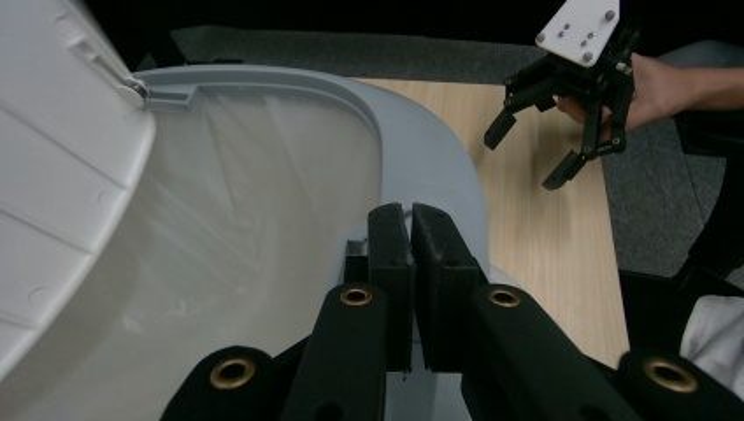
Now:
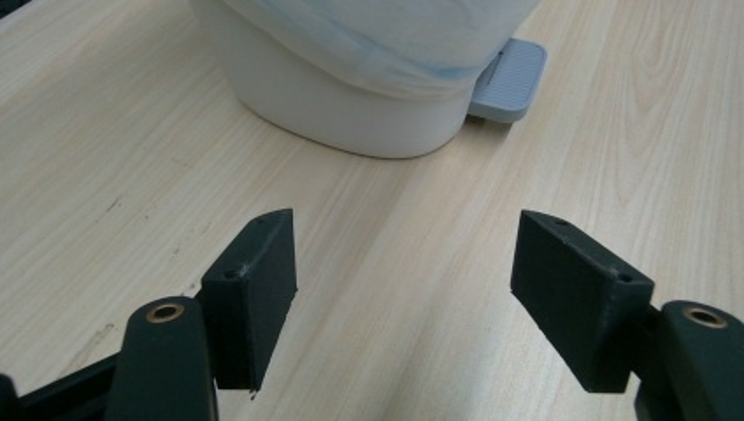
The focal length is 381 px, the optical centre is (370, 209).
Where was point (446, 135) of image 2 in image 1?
out of view
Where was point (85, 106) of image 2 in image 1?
out of view
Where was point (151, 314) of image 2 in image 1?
on the gripper
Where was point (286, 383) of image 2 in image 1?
out of view
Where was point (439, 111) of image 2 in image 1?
out of view
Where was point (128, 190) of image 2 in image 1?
out of view
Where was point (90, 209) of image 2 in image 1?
out of view
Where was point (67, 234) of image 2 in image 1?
out of view
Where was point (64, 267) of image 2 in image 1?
out of view
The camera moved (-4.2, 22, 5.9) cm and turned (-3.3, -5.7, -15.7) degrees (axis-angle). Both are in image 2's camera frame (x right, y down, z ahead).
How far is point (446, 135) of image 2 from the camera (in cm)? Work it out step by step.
Match in image 1: out of view, so can't triangulate
Depth ≈ 23.3 cm
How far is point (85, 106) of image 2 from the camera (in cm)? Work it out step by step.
Match in image 1: out of view, so can't triangulate
Depth ≈ 28.2 cm
